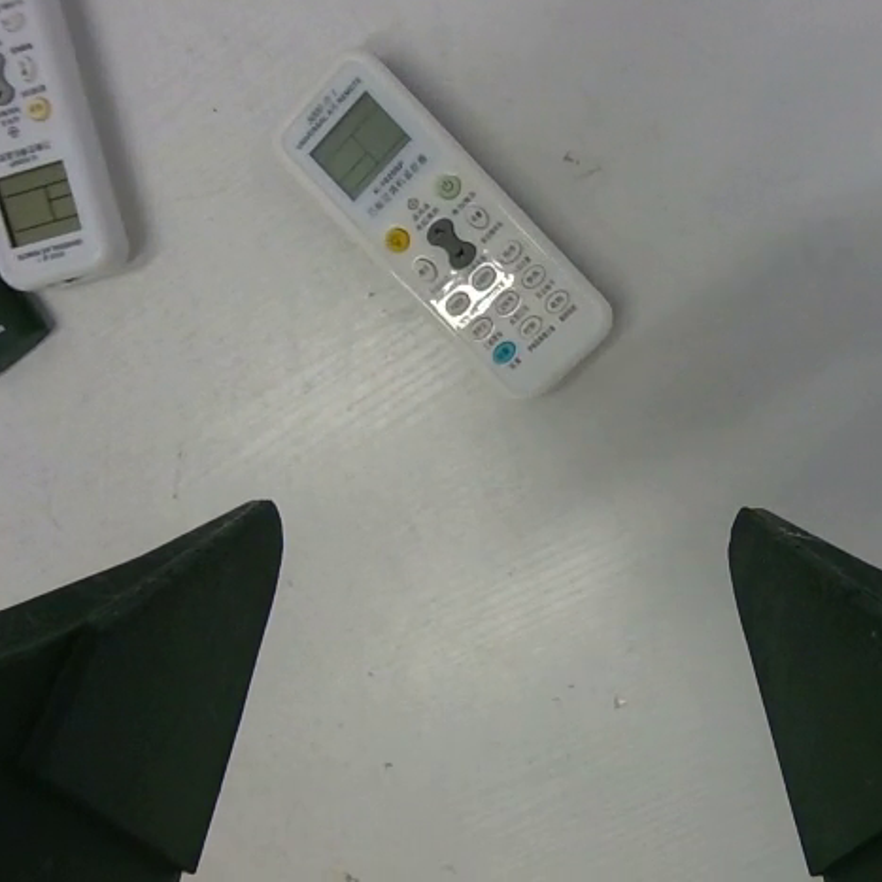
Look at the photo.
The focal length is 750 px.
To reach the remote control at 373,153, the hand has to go left.
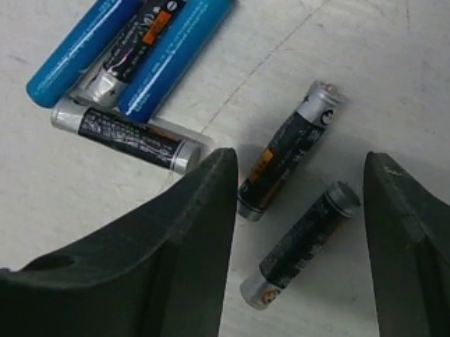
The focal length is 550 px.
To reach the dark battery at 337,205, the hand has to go right.
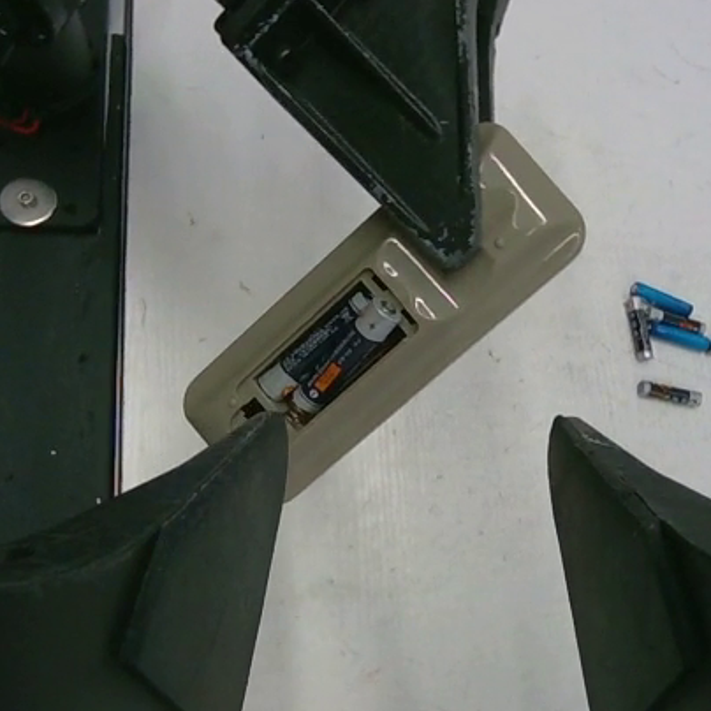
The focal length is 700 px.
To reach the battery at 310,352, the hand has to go left.
